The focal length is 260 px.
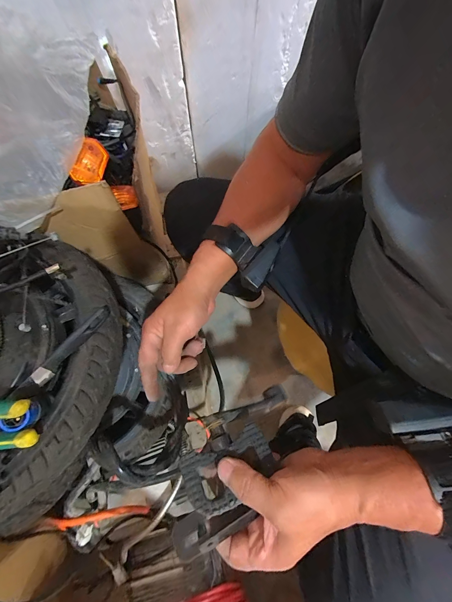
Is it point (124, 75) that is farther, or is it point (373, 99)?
point (124, 75)

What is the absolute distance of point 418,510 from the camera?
20.0 cm

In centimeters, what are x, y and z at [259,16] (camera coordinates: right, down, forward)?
(6.1, -52.4, 47.7)

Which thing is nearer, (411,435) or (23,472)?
(411,435)

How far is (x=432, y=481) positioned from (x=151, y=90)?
0.753 m

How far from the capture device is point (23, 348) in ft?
1.044

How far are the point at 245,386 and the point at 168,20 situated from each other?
0.826 meters

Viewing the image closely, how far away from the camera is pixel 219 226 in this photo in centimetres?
34.0

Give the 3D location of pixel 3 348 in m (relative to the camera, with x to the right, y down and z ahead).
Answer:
(-0.267, 0.057, 0.311)

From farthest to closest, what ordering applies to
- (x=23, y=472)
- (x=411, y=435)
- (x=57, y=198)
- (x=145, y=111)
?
(x=145, y=111), (x=57, y=198), (x=23, y=472), (x=411, y=435)

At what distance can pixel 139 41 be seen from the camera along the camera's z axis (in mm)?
474

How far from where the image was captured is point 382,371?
0.346 m

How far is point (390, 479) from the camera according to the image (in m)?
0.214

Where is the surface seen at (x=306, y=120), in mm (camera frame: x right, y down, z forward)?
(86, -194, 277)

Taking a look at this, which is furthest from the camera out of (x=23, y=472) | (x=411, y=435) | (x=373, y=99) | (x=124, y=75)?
(x=124, y=75)

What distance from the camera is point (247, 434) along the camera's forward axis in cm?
26.0

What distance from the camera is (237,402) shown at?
2.501ft

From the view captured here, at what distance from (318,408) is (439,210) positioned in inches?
13.19

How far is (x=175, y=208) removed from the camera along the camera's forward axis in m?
0.418

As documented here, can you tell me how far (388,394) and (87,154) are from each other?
55.2 cm

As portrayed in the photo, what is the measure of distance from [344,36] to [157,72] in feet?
1.547

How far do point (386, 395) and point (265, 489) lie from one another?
8.55 inches

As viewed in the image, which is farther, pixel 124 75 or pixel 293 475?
pixel 124 75
